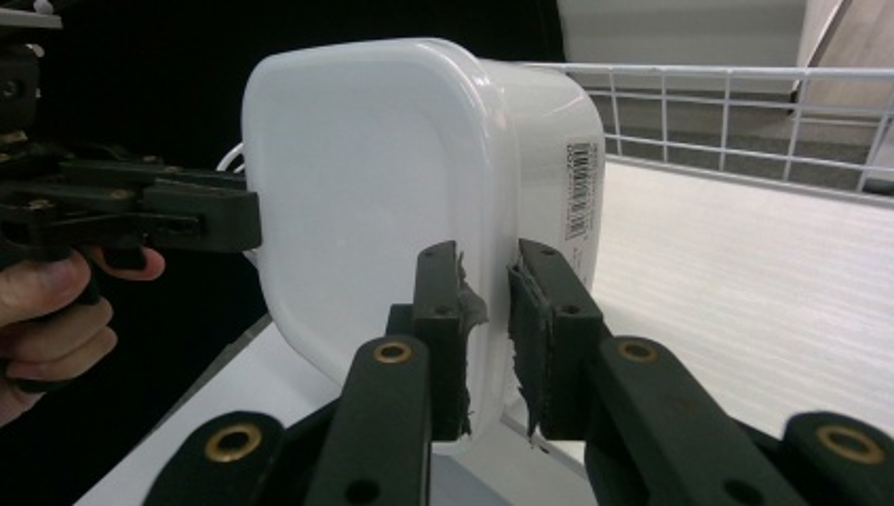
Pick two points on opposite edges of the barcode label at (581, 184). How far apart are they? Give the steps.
True span ≈ 3.3 cm
Edges: (580, 235), (583, 142)
Span in the image = sqrt((583 - 580)^2 + (235 - 142)^2) = 93 px
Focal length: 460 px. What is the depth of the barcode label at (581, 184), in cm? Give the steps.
Depth = focal length * true span / span in the image = 460 * 3.3 / 93 = 16.3 cm
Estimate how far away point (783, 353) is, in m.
0.154
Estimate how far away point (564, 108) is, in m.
0.148
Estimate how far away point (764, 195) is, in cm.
20.0
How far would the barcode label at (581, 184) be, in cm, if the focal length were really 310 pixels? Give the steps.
Depth = focal length * true span / span in the image = 310 * 3.3 / 93 = 11.0 cm
